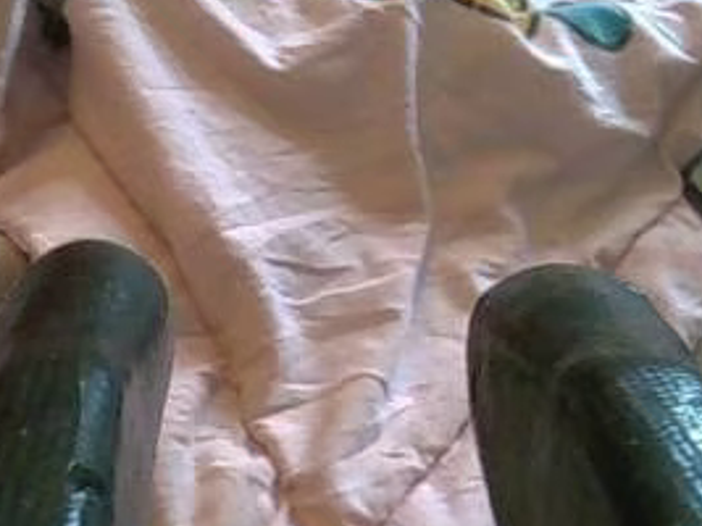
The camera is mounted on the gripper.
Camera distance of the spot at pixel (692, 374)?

7.7 cm.

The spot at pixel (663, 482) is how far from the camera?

6.6 cm.

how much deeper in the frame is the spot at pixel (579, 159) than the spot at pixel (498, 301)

29.3 cm.

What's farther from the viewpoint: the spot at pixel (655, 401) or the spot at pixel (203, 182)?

The spot at pixel (203, 182).

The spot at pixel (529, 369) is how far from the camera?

8.5 cm.

